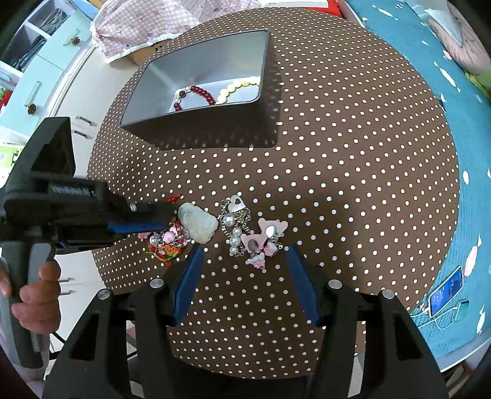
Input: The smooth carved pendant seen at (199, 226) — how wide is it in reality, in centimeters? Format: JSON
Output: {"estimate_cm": 2.7}
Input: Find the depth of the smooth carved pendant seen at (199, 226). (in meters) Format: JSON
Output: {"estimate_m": 0.165}
